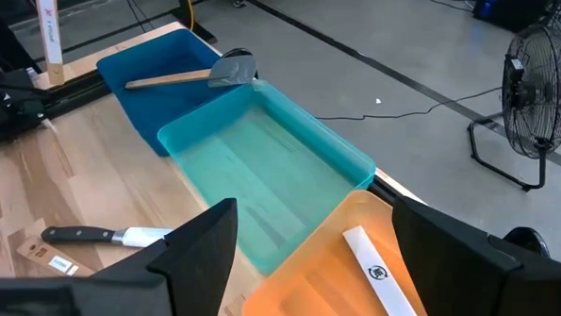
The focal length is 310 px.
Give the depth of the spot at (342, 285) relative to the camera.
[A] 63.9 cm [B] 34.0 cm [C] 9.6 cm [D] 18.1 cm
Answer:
[B] 34.0 cm
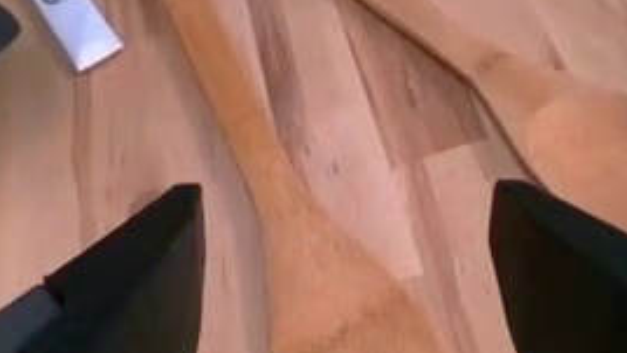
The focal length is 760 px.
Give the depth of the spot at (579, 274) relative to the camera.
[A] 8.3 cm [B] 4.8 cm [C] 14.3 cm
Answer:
[A] 8.3 cm
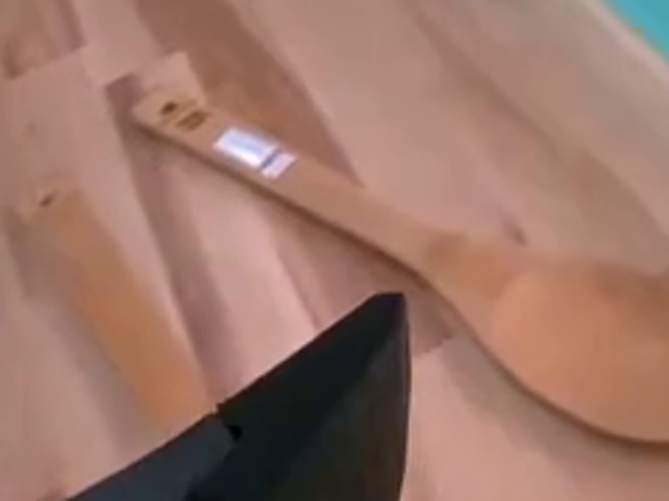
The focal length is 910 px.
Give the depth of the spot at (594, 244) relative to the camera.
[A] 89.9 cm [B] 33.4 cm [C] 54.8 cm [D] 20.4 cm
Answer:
[B] 33.4 cm
